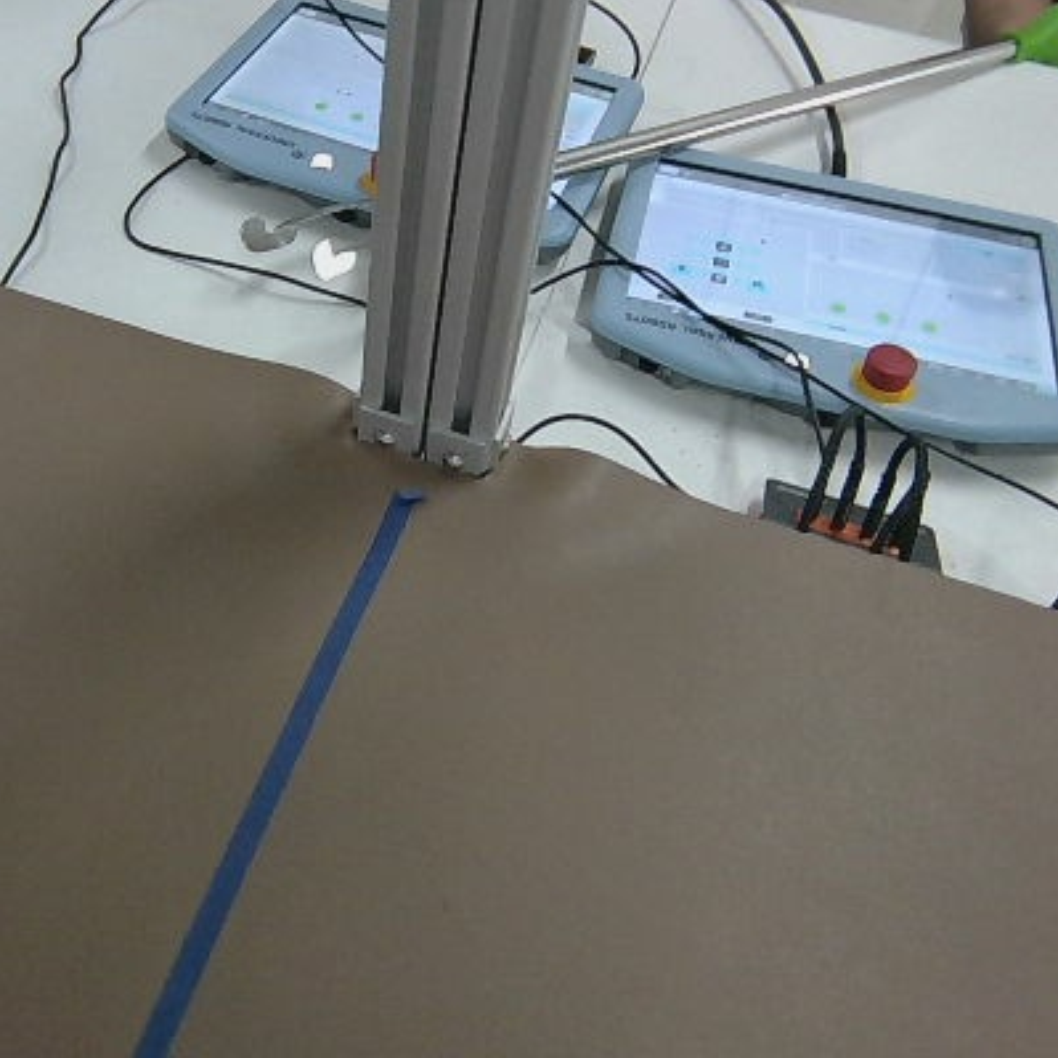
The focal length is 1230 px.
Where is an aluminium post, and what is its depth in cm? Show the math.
Location: (465, 131)
Edge pixels: (381, 99), (558, 131)
Span in the image = √((558 − 381)² + (131 − 99)²) = 180 px
Real span ≈ 6.3 cm
Depth = focal length × real span / span in the image = 1230 × 6.3 / 180 = 43.0 cm
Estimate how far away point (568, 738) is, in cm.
46.8
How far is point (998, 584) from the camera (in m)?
0.667
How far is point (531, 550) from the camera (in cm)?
52.7
